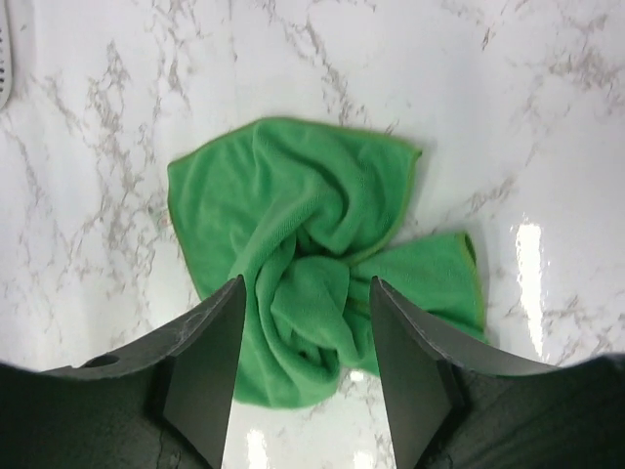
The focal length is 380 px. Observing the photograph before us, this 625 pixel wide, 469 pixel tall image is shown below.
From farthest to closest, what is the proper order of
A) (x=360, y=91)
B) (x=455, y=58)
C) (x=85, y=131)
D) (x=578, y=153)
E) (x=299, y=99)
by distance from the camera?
1. (x=85, y=131)
2. (x=299, y=99)
3. (x=360, y=91)
4. (x=455, y=58)
5. (x=578, y=153)

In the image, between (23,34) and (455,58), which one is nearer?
(455,58)

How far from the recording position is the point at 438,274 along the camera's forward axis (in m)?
0.267

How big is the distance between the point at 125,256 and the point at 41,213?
0.507 feet

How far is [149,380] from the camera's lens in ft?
0.207

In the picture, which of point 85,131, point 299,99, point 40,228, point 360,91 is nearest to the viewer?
point 360,91

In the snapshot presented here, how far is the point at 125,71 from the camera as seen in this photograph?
15.51 inches

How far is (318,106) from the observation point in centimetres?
31.2

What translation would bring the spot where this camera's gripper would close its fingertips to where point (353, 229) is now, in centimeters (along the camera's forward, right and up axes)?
(14.1, 3.4, 2.6)

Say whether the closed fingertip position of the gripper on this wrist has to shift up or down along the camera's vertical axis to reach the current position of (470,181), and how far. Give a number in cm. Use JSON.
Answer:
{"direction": "up", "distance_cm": 6.0}

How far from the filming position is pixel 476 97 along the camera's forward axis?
26.4 cm

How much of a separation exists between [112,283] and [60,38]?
28.5 cm

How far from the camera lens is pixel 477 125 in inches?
10.48

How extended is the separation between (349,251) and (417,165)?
0.083 m

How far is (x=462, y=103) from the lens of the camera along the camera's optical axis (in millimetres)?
268

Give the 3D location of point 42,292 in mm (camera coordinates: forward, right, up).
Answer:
(503, -357, -76)

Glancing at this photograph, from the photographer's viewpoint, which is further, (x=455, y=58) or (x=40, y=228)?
(x=40, y=228)

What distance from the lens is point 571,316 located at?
0.257 meters

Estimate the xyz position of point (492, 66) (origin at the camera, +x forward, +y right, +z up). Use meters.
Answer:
(0.258, 0.124, 0.115)

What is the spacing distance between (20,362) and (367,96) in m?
0.601

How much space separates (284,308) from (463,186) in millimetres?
158

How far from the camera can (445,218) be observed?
0.282 m

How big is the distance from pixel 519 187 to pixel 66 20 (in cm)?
49.0

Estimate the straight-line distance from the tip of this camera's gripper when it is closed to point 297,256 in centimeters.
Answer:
15.7

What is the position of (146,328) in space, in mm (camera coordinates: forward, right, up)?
(429, -185, -105)

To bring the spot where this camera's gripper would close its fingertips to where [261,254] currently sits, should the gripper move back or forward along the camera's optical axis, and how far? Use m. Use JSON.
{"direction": "forward", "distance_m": 0.136}

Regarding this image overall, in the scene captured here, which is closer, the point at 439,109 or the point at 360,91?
the point at 439,109
